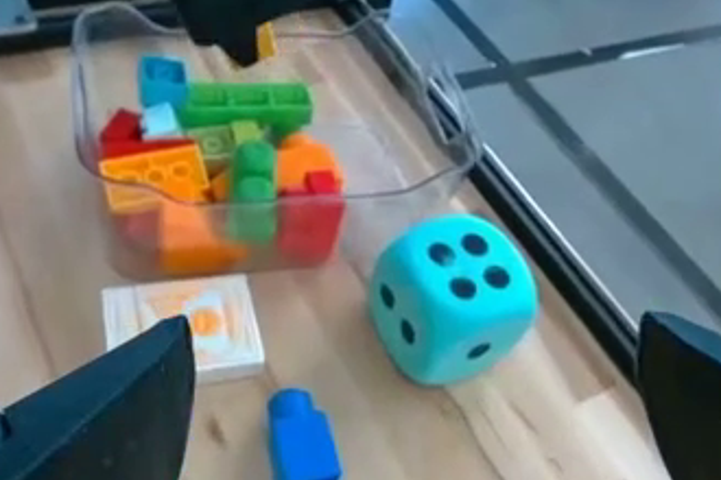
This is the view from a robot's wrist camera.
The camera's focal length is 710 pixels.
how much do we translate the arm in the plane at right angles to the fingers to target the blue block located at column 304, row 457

1.8 inches to the left; 7.7 inches down.

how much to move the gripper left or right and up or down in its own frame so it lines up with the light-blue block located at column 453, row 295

1.6 inches to the right; 5.0 inches down.

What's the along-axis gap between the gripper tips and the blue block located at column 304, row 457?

8.9 inches.

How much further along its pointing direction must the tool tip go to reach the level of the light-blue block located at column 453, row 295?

11.2 inches.

